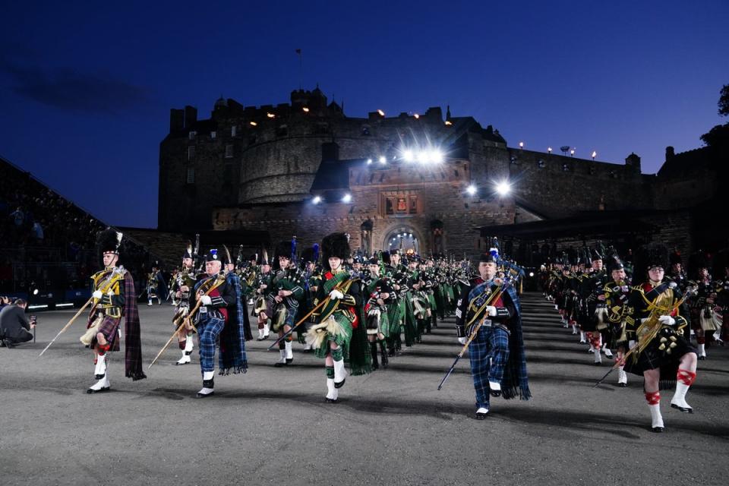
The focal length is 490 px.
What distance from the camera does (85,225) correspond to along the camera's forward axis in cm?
2606

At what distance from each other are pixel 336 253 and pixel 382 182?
114 feet

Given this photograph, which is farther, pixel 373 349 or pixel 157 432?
pixel 373 349

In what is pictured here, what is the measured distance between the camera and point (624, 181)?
63.2m

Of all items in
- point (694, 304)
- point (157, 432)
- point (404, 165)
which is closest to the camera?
point (157, 432)

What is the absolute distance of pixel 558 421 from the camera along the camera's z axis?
545cm

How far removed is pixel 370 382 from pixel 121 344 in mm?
7316

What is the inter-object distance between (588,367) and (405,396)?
163 inches

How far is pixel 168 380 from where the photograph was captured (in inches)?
310

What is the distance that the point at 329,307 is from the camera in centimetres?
681

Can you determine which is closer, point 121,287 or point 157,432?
point 157,432

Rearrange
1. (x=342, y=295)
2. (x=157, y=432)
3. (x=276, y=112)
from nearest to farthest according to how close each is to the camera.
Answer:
(x=157, y=432) < (x=342, y=295) < (x=276, y=112)

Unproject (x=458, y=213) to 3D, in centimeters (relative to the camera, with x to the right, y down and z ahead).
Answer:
(768, -239, 4009)

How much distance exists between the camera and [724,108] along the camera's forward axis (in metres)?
37.8

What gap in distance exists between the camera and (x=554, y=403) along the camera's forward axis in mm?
6273

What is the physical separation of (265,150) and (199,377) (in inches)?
1937

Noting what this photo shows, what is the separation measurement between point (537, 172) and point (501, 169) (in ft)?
20.2

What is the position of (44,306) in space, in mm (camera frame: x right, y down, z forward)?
(-13811, 2736, 21125)

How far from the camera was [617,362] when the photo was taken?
6164 millimetres

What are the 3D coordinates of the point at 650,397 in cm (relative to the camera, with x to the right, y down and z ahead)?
(302, 163, 518)

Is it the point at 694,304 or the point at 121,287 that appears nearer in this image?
the point at 121,287

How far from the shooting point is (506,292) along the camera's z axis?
607cm

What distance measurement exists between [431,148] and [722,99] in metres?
23.2
